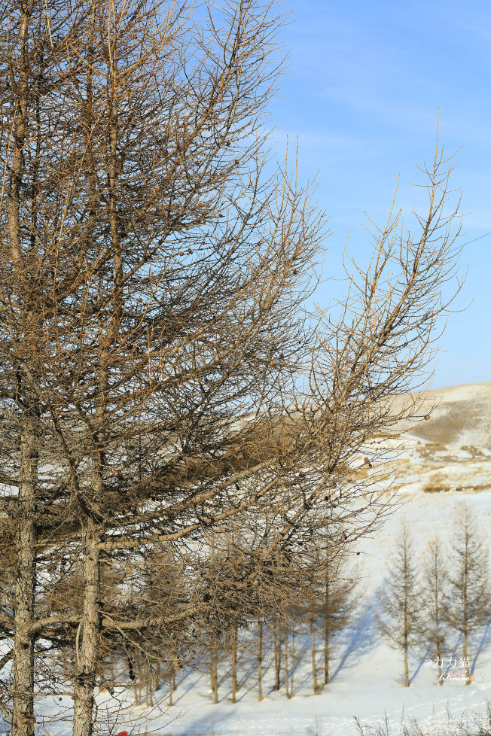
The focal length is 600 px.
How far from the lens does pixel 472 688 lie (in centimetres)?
2776

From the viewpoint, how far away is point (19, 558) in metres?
6.77

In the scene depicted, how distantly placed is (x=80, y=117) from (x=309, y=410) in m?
3.59

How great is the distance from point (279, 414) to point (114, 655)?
3.19 metres

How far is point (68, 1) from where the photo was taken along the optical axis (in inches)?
288

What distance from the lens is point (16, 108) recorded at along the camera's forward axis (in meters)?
6.33

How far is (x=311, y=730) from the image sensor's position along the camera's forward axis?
23217 mm

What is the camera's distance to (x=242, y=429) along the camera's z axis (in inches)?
232

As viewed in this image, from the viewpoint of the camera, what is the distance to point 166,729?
27029 mm

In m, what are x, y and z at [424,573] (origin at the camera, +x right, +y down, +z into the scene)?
(10.29, 11.80, 34.79)

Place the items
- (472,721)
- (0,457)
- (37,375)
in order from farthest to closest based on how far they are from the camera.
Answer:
(472,721) → (0,457) → (37,375)

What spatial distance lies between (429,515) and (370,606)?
789cm

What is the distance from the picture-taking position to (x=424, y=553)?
35992 mm

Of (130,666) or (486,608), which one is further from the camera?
(486,608)

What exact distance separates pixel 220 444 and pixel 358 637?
112 feet

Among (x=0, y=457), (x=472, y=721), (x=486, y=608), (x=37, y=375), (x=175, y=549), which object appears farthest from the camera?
(x=486, y=608)

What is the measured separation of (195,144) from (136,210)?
0.91m

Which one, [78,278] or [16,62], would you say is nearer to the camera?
[78,278]

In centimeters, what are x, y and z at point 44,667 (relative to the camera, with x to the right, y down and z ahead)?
(-245, 364, 741)

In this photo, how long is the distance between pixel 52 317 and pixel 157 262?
3.71ft

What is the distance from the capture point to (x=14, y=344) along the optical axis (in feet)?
15.3

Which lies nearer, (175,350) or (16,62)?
(175,350)

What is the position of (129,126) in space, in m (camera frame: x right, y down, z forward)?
(-1.11, -2.32, 5.75)
